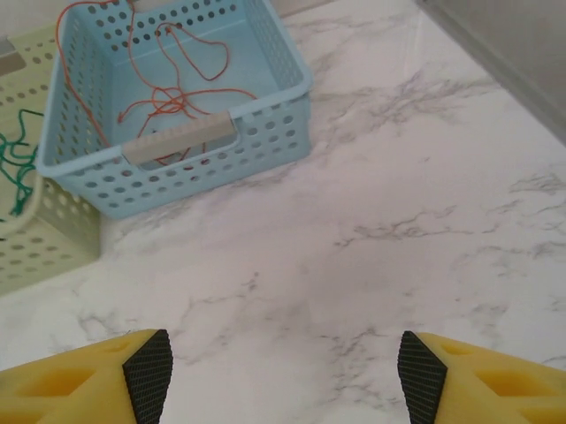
### Find the real distance, not the image one, between the point at [370, 393] and the point at [384, 257]. (in mm)
92mm.

### Is it the point at [384, 257] or the point at [22, 187] that's closer to the camera?
The point at [384, 257].

### Which one is more in the foreground, the point at [431, 317] or the point at [264, 79]?
The point at [431, 317].

### What's the distance from my viewpoint to the point at [231, 321]? (in mm)
250mm.

### Would you say the point at [432, 208] lies more than 400mm from where the camera is?
Nope.

### Find the distance between the point at [370, 393] and the camera. (in mm)
211mm.

### Based on this photo, what's the distance between the point at [22, 187] and the point at [231, 321]? (in mm)
263mm.

### How much distance lies between the point at [431, 317] and the point at [432, 208], point to point? (in mm)
85mm.

